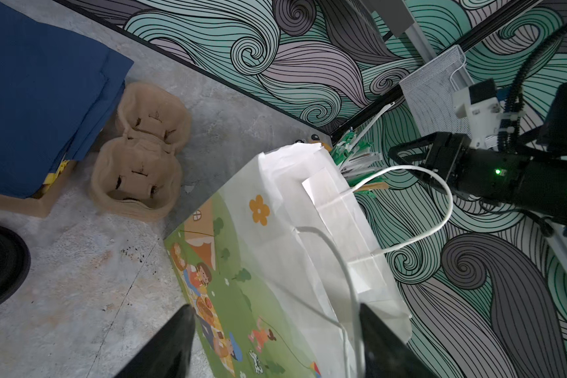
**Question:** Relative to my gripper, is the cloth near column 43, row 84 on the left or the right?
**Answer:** Left, that's it.

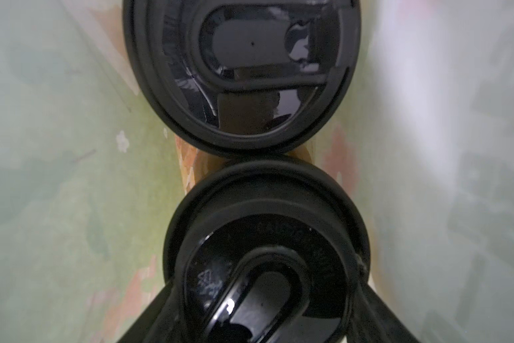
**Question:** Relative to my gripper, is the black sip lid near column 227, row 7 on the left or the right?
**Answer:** Left, that's it.

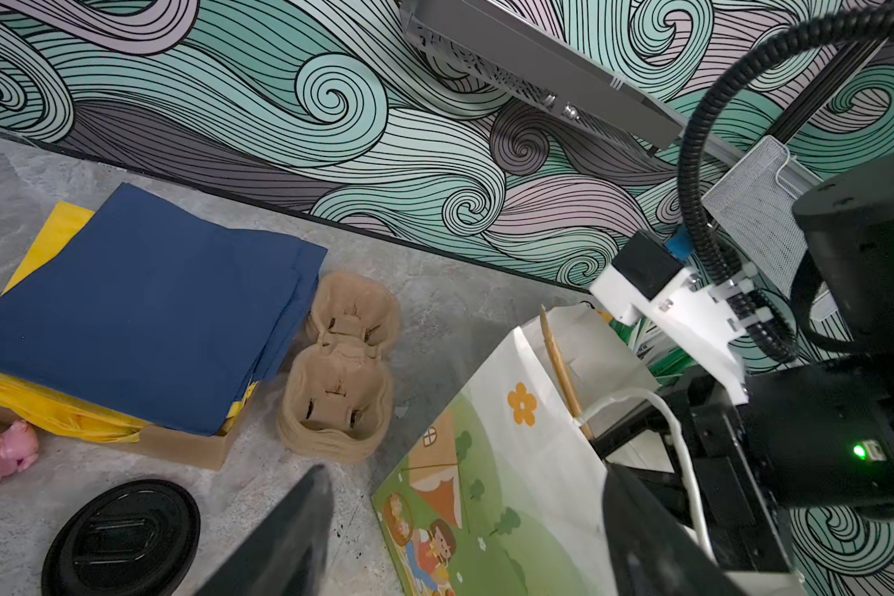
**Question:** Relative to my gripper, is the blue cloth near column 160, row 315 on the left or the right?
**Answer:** Left, that's it.

